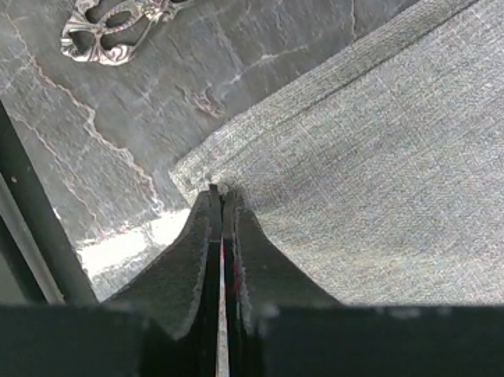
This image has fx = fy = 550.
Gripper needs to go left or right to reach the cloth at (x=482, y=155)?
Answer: Easy: right.
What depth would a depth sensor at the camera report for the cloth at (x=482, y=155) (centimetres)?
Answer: Estimated at 17.3 cm.
